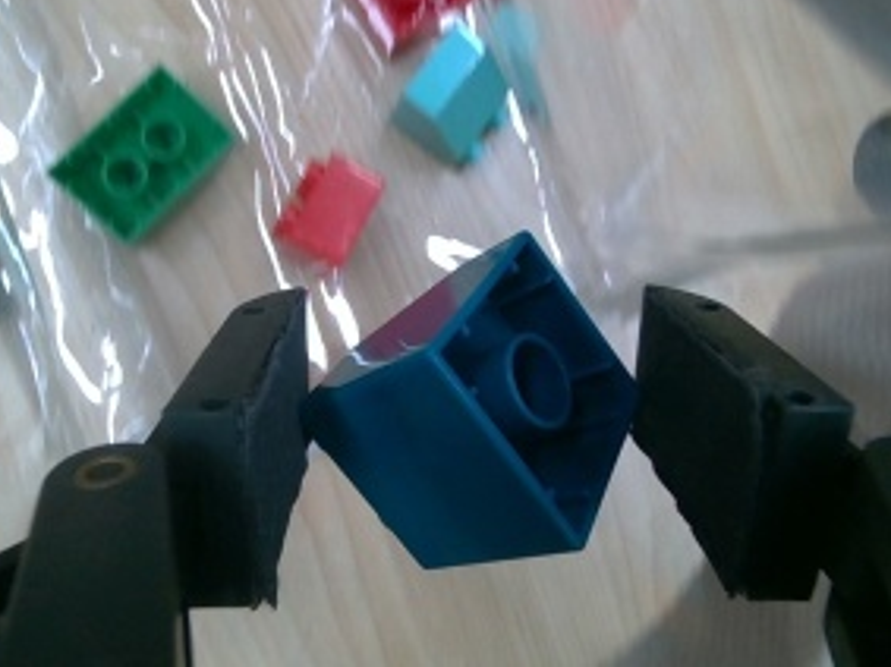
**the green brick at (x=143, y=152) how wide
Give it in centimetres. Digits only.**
3

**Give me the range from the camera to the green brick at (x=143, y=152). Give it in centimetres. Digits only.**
21

